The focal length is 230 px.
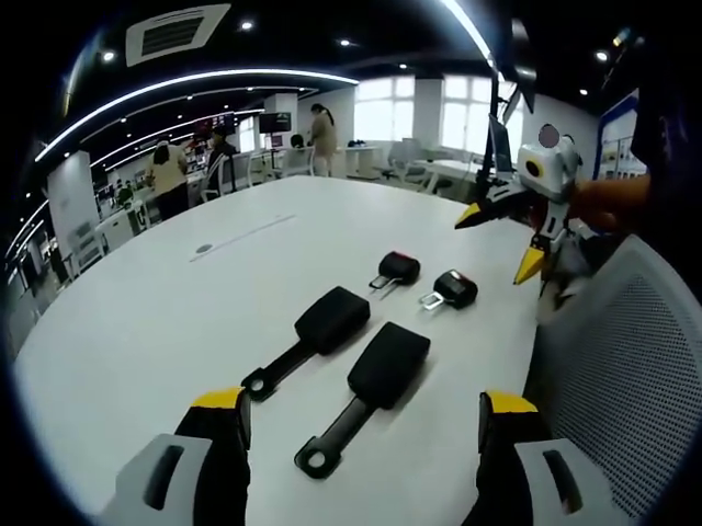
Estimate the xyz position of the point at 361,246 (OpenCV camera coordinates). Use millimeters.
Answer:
(-1, -61, 420)

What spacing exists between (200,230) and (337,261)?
43.4 cm

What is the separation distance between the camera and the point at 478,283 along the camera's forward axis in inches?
13.15

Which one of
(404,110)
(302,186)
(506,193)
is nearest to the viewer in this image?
(506,193)

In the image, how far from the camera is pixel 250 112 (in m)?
4.546

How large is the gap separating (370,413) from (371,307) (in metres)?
0.140

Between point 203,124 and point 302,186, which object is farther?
point 203,124

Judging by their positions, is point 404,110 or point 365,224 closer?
point 365,224

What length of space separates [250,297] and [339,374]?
175mm

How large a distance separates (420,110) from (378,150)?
1243 millimetres

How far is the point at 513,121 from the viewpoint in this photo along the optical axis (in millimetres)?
2641

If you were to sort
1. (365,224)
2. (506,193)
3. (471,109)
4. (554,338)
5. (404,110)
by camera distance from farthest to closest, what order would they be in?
(404,110) → (471,109) → (365,224) → (506,193) → (554,338)

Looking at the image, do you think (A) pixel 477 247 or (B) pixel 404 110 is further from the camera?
(B) pixel 404 110

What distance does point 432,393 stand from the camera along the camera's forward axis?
193 millimetres

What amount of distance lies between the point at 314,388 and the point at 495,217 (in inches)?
11.71

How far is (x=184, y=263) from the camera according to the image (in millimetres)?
378

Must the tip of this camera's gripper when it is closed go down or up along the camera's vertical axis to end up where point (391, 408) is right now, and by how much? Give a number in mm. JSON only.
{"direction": "down", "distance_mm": 55}

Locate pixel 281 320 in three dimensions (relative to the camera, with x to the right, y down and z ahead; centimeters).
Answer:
(-9.8, 5.0, 26.8)

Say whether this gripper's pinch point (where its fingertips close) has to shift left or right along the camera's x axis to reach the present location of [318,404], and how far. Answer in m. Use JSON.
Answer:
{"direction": "left", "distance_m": 0.043}

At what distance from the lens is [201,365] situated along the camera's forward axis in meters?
0.204

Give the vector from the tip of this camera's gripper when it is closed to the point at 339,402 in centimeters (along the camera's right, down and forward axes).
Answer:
(-2.4, 5.2, 7.1)

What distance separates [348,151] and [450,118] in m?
2.069

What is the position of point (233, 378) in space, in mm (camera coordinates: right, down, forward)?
(-133, 103, 197)

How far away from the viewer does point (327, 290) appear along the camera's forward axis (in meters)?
0.316

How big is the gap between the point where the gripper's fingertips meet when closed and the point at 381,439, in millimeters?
87

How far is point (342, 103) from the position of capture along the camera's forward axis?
170.89 inches

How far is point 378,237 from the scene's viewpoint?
0.454 meters
